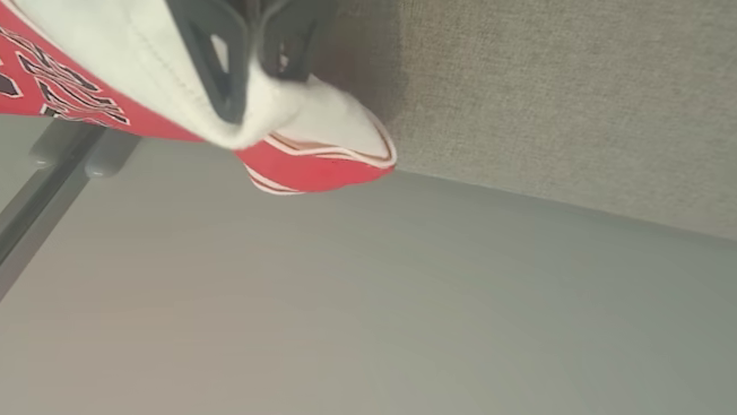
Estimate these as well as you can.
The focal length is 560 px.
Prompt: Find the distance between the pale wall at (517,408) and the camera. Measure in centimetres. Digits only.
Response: 42.6

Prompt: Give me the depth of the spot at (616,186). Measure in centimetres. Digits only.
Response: 26.3

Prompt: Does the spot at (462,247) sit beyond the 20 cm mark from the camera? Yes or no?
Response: Yes

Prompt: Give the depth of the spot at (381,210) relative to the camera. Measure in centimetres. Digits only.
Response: 53.6

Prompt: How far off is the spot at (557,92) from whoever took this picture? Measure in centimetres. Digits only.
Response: 22.6

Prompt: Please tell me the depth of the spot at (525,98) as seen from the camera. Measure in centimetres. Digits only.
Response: 23.1

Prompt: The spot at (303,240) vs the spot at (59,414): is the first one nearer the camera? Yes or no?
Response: No

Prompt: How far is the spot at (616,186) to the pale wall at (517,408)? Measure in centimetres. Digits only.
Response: 22.1

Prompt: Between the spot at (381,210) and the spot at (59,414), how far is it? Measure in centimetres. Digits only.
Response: 32.0

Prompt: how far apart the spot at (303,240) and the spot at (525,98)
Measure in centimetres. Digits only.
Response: 30.8

